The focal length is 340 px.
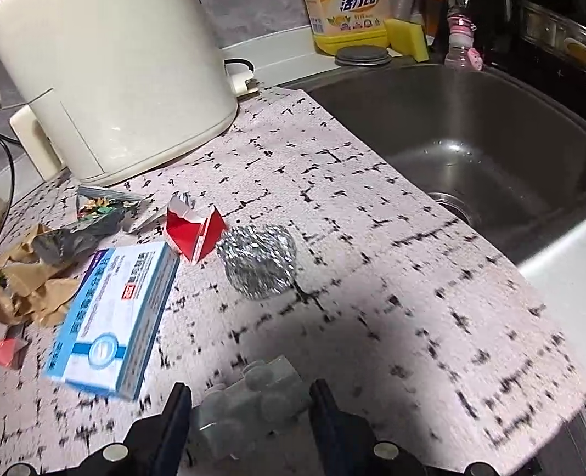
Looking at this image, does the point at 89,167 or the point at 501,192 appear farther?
the point at 501,192

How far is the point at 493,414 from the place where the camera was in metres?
0.123

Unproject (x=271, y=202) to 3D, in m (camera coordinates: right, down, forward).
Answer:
(-0.015, -0.027, 0.252)

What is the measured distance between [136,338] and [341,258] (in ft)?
0.421

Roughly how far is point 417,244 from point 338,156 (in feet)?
0.368

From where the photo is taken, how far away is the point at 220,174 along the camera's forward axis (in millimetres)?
288

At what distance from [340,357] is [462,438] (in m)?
0.074

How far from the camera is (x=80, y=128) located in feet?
0.865

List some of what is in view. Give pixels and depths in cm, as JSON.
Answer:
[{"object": "steel scrubber ball", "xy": [262, 261], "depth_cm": 19.3}, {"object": "blue-white box", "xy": [114, 318], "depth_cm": 17.4}, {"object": "steel sink", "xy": [495, 140], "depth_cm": 43.8}, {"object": "red carton", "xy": [196, 233], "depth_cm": 23.8}]

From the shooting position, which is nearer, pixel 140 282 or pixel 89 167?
pixel 140 282

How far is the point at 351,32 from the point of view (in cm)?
45.9

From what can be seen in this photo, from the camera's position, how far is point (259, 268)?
193 mm

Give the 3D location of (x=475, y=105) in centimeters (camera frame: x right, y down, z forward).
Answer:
(28.2, -21.4, 43.8)

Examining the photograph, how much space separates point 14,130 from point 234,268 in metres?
0.356

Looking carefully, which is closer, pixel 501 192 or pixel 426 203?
pixel 426 203

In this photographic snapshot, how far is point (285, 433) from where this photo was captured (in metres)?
0.138

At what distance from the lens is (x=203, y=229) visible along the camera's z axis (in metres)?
0.241

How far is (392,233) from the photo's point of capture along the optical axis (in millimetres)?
206
